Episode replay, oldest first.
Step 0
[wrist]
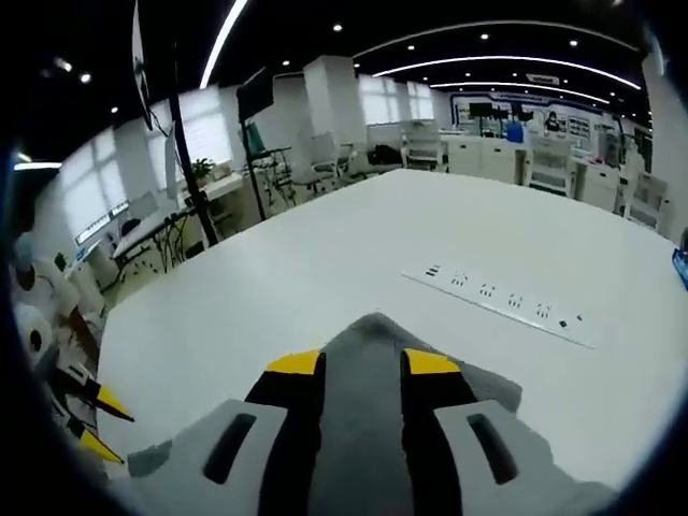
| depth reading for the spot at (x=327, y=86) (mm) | 3234 |
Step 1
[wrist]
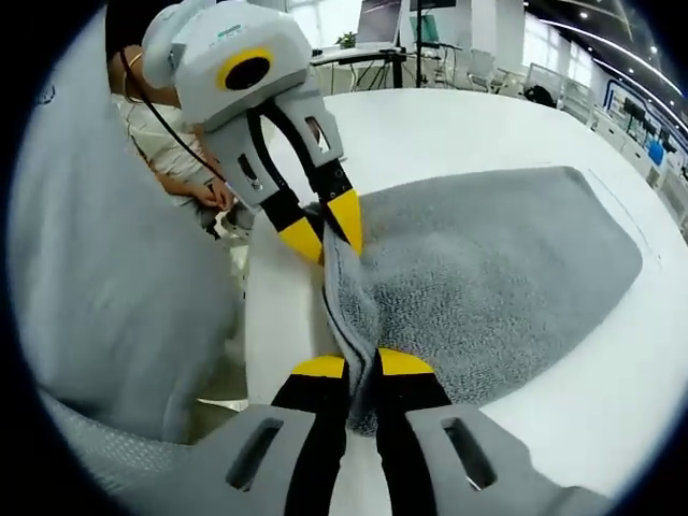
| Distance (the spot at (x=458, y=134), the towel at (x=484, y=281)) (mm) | 262 |
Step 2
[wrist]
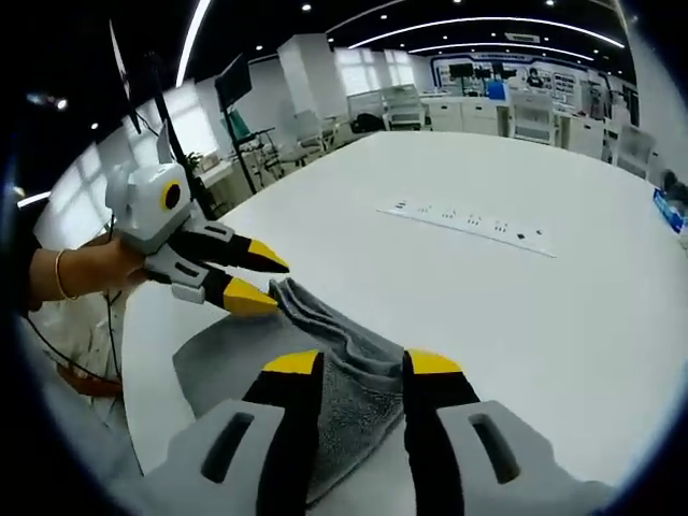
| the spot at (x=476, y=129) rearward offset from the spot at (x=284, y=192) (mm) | 1326 |
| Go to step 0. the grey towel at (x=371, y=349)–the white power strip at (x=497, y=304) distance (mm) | 161 |
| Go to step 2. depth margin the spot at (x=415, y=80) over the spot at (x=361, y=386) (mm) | 4746 |
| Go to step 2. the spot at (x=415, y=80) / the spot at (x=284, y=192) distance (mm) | 6603 |
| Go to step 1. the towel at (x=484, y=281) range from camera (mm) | 138 |
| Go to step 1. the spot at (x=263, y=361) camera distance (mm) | 128 |
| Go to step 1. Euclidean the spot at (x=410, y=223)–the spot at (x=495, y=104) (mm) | 566 |
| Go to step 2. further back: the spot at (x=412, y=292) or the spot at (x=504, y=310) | spot at (x=412, y=292) |
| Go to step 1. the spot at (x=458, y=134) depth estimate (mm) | 292 |
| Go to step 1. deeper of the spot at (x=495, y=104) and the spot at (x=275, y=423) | spot at (x=495, y=104) |
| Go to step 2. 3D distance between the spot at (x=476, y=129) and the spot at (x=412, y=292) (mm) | 2448 |
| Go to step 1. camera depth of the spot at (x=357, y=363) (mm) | 104 |
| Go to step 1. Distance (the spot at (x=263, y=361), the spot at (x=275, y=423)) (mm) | 87 |
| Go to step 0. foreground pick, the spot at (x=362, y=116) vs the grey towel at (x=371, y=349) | grey towel at (x=371, y=349) |
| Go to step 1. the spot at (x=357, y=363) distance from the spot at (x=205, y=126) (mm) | 156 |
